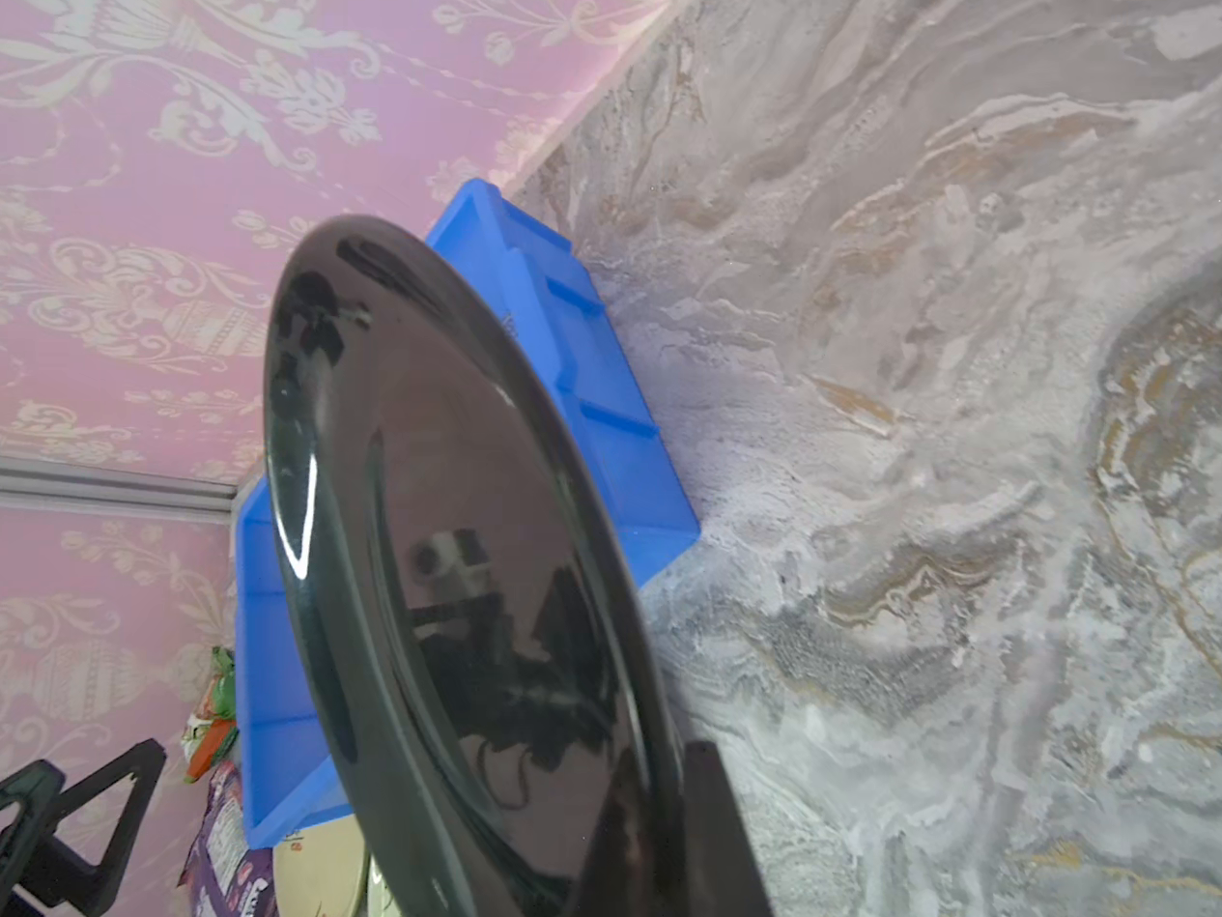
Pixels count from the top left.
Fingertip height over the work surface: 8.3 in
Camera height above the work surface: 11.5 in
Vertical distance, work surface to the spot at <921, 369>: 0.0 in
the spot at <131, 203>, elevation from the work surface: 8.2 in
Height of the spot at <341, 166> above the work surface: 4.0 in
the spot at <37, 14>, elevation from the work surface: 11.2 in
